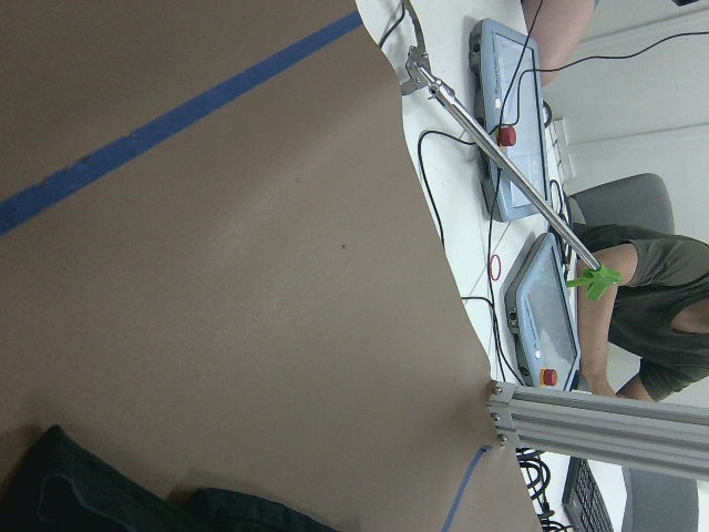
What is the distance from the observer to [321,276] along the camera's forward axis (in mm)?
329

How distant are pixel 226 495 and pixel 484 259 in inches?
23.59

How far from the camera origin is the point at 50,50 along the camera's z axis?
0.668 ft

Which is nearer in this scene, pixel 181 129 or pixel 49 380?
pixel 49 380

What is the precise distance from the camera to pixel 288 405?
0.995 feet

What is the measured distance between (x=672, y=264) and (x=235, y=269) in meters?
1.25

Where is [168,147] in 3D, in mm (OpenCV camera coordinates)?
(-88, -57, 244)

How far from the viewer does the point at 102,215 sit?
21.9 cm

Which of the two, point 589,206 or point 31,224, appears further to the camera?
point 589,206

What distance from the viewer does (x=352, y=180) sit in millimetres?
357

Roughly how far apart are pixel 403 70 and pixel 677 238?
1000 mm

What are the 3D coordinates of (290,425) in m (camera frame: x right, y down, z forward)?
(-0.038, 0.092, 0.305)

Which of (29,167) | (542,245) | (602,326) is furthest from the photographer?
(602,326)

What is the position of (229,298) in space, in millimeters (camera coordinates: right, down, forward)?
(-66, 16, 271)

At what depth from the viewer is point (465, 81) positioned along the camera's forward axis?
0.74 meters

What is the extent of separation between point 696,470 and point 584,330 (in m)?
0.80

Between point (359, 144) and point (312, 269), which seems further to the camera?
point (359, 144)

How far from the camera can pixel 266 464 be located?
0.29 metres

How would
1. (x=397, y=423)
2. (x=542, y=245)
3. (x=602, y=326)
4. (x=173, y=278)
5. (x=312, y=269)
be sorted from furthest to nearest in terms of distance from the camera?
(x=602, y=326)
(x=542, y=245)
(x=397, y=423)
(x=312, y=269)
(x=173, y=278)

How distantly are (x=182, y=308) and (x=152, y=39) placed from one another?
0.415 feet

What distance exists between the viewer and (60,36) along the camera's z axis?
206 millimetres

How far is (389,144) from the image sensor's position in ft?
1.29

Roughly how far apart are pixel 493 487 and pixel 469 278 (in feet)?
0.98
